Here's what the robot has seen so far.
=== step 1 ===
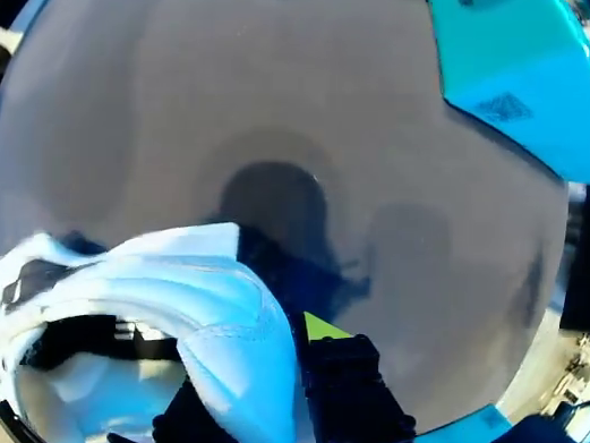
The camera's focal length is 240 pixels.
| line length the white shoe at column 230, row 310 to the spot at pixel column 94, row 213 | 155 mm |
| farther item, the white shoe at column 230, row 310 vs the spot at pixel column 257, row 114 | the spot at pixel column 257, row 114 |
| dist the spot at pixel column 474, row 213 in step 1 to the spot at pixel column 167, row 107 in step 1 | 260 mm |
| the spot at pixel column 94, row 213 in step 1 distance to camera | 141 mm |
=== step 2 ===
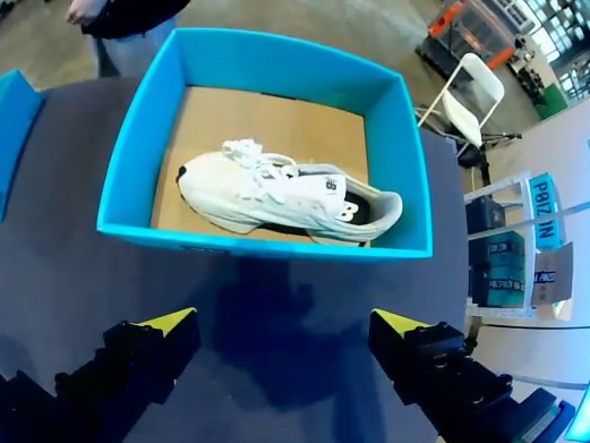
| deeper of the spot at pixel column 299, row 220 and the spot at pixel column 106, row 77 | the spot at pixel column 106, row 77 |
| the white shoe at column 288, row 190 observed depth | 262 mm |
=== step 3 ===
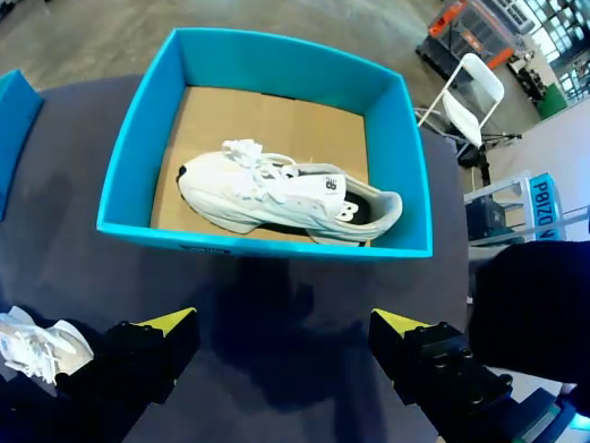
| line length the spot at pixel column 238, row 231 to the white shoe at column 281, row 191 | 104 mm |
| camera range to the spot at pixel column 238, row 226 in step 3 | 316 mm |
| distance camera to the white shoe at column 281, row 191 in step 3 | 261 mm |
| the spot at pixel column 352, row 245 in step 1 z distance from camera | 160 mm |
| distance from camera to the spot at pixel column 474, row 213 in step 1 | 166 mm |
